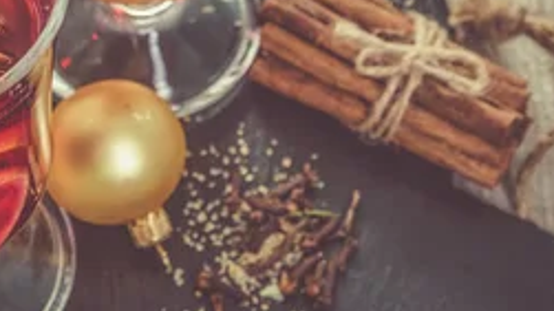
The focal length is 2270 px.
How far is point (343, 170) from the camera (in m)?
0.617
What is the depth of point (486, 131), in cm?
60.7
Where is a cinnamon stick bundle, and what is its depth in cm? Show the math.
Position in the image: (352, 93)
Edges: (265, 3), (515, 153)
Size in the image = sqrt((515 - 265)**2 + (153 - 3)**2) = 292 px
Actual size ~ 7.9 cm
Depth = focal length * actual size / size in the image = 2270 * 7.9 / 292 = 61.4 cm
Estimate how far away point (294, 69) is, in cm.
62.2
